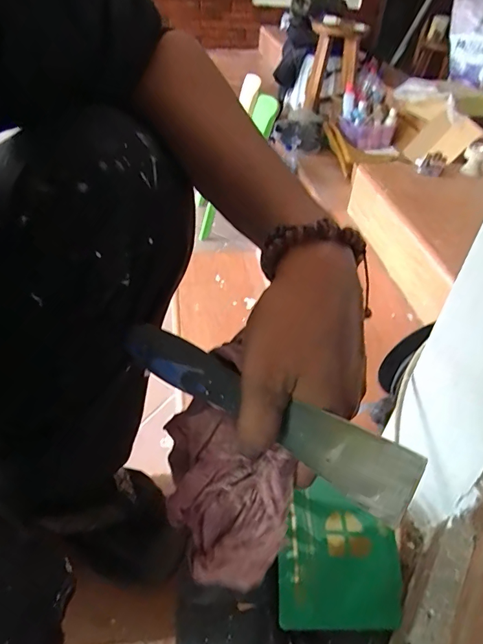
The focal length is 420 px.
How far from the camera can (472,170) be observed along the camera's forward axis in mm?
1375

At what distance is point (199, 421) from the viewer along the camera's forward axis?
271 millimetres

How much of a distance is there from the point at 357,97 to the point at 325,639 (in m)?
2.583

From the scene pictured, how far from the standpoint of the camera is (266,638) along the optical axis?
0.420 meters

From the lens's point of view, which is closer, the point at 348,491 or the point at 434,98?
the point at 348,491

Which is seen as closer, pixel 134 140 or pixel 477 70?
pixel 134 140

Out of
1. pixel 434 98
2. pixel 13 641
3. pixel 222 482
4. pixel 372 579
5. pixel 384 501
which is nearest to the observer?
pixel 13 641

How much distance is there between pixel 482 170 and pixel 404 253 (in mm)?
472

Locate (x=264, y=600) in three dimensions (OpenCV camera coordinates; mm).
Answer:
(24, 288, 438)

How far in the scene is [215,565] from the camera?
29.3 centimetres

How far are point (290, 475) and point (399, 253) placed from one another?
104.8cm

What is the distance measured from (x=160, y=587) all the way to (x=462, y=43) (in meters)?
2.519

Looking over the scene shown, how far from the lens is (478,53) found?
1954 millimetres

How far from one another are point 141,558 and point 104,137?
448 millimetres

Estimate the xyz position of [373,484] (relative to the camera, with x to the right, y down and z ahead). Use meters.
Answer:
(0.068, 0.083, 0.216)

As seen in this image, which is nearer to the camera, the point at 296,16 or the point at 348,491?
the point at 348,491

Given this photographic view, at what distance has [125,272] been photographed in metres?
0.288

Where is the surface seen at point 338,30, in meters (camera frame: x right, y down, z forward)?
(0.507, -1.528, 2.216)

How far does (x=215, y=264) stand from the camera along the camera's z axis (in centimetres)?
148.9

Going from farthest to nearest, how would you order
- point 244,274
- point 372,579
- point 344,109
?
point 344,109 → point 244,274 → point 372,579

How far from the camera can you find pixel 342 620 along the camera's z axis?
1.367 feet

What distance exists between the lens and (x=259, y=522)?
25.8 cm

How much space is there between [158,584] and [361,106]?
91.68 inches
